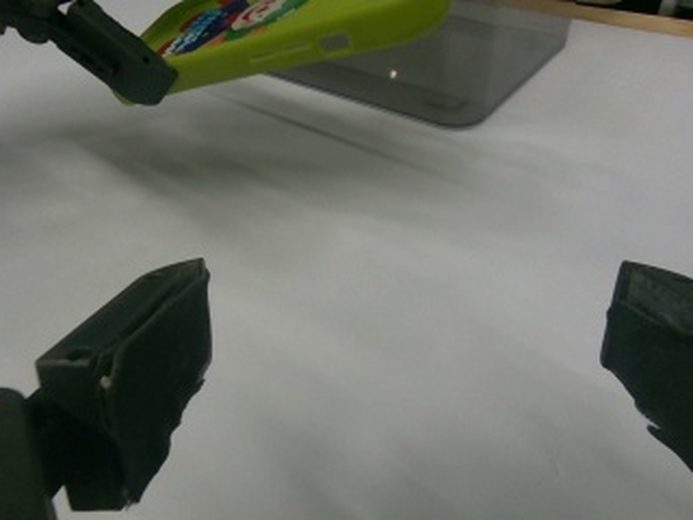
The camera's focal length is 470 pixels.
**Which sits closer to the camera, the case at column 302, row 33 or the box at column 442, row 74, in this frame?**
the case

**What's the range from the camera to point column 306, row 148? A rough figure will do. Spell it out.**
twenty-eight centimetres

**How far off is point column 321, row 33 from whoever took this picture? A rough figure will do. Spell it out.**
sixteen centimetres

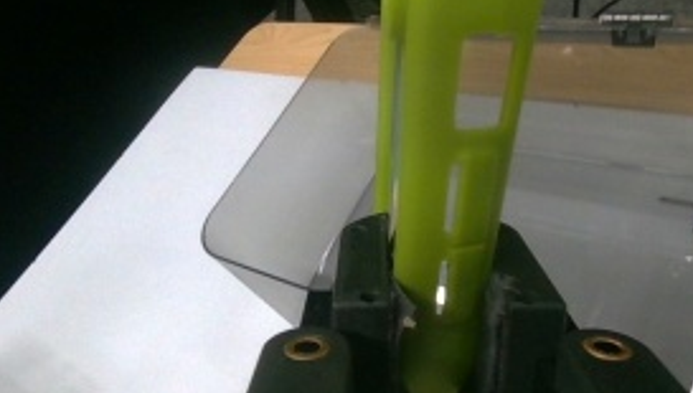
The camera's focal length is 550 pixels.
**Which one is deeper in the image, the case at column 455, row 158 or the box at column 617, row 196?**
the box

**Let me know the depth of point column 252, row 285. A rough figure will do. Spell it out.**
twenty-eight centimetres

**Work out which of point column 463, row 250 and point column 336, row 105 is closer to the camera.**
point column 463, row 250

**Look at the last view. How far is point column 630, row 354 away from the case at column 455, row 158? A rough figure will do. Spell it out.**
three centimetres

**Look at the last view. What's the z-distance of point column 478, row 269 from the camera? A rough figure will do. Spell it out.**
eight centimetres

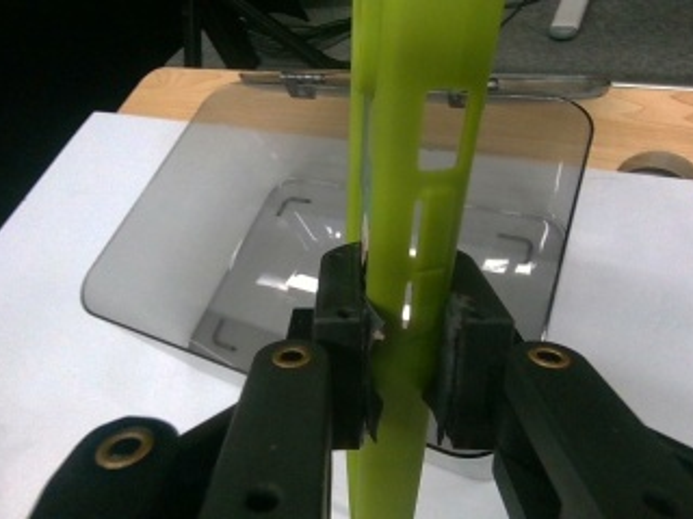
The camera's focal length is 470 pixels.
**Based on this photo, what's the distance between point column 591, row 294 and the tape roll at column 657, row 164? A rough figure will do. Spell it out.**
twelve centimetres

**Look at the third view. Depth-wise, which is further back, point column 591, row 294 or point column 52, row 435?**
point column 52, row 435

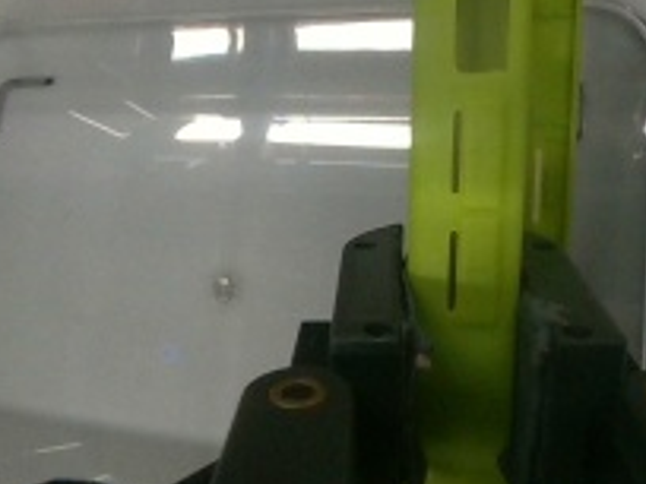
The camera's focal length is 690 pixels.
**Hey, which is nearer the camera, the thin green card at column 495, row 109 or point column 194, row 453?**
the thin green card at column 495, row 109

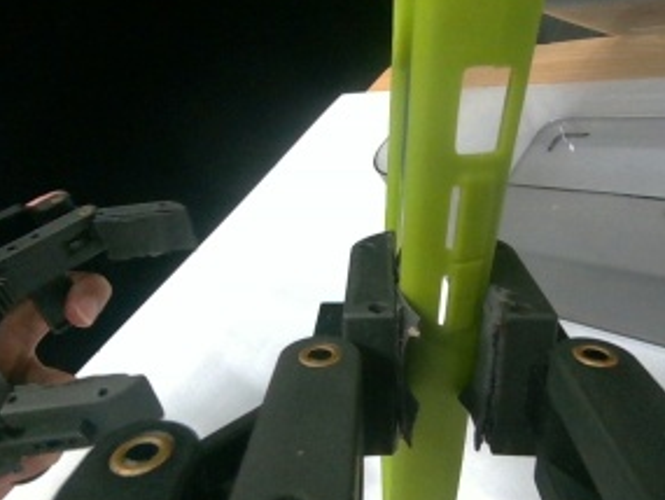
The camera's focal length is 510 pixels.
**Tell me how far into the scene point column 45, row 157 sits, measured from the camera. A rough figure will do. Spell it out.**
eighty-one centimetres

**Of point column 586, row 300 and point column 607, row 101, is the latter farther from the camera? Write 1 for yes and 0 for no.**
1

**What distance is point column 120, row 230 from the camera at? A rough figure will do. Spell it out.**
twenty-four centimetres

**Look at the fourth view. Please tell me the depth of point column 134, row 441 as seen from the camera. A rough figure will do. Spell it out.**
twenty centimetres

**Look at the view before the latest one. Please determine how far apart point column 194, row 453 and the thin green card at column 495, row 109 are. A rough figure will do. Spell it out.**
fifteen centimetres

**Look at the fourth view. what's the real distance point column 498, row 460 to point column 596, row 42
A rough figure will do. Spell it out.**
thirteen centimetres

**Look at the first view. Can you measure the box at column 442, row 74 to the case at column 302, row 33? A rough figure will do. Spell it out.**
twelve centimetres

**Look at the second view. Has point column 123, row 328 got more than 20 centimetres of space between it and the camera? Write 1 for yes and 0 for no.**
1

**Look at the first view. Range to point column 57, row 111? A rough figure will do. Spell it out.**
thirty-four centimetres

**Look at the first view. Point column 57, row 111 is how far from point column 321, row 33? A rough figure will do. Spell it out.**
twenty-seven centimetres

